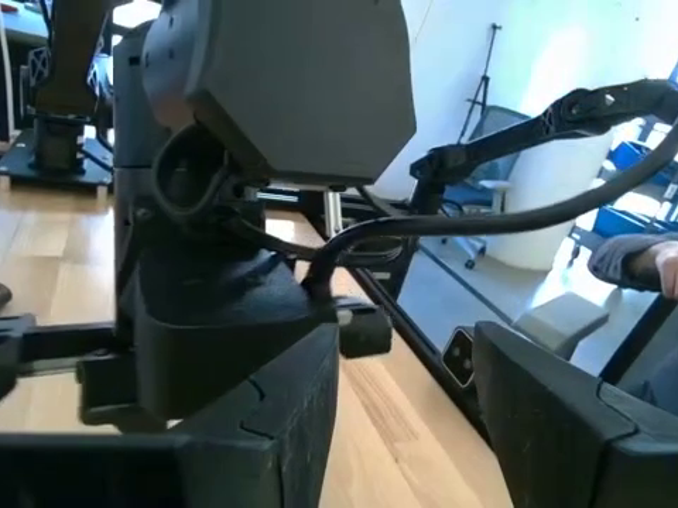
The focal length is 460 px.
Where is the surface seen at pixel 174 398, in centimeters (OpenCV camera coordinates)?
(-4.6, 4.0, 12.8)

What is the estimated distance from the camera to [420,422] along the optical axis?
380 millimetres

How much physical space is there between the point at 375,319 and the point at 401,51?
0.127 meters

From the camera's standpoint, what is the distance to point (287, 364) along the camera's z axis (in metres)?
0.080

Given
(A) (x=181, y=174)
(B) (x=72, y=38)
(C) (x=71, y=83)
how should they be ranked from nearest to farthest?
(A) (x=181, y=174)
(B) (x=72, y=38)
(C) (x=71, y=83)

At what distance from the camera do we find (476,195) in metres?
3.031

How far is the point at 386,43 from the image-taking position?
5.12 inches

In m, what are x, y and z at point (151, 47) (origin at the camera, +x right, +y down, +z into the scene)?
(-0.057, -0.063, 0.141)

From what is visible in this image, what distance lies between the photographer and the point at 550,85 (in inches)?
123.98

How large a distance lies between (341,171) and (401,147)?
23 millimetres

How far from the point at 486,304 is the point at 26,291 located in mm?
2501

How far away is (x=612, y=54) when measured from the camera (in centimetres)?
303.2

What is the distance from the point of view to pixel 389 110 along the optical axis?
13.2 centimetres

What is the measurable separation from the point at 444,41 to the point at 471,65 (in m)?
0.252

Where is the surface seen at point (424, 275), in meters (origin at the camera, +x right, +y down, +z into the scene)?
(0.520, 0.134, 2.765)

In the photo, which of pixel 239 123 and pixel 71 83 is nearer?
pixel 239 123

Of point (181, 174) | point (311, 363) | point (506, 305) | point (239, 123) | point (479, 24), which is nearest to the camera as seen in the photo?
point (311, 363)

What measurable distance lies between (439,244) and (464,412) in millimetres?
3029

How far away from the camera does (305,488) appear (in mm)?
72

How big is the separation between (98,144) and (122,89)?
611 millimetres

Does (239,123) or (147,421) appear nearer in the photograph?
(239,123)

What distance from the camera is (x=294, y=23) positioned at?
0.373 ft

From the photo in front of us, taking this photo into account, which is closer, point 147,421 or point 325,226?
point 147,421
